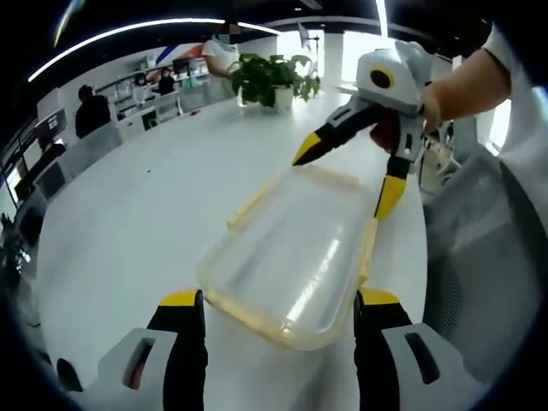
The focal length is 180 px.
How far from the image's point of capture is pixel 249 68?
0.540 meters

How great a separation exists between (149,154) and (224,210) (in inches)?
17.01

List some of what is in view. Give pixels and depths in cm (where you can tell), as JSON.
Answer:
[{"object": "clear plastic container", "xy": [291, 257]}, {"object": "white table", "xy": [145, 214], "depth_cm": 25.9}, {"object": "grey chair", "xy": [479, 257]}, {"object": "potted plant", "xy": [274, 81], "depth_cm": 58.4}]

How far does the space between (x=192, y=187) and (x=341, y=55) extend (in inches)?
231.63

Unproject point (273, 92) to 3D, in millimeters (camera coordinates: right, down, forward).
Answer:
(-20, -449, 615)

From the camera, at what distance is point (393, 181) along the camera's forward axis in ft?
0.487

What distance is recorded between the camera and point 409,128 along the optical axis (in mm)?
145

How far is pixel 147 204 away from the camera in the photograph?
0.280m

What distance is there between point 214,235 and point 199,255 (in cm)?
3.6

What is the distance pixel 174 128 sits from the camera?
670 mm

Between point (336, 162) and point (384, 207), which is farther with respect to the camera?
point (336, 162)

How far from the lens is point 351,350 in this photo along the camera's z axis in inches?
4.72

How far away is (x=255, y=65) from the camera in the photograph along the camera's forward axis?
21.25 inches

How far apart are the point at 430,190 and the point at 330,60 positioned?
4.891 meters

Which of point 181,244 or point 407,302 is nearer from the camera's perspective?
point 407,302

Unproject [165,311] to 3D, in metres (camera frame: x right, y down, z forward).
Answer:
(-0.059, 0.055, 0.069)

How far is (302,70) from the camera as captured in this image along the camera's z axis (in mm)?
603

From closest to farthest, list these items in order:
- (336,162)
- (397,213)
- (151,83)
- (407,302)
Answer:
(407,302)
(397,213)
(336,162)
(151,83)
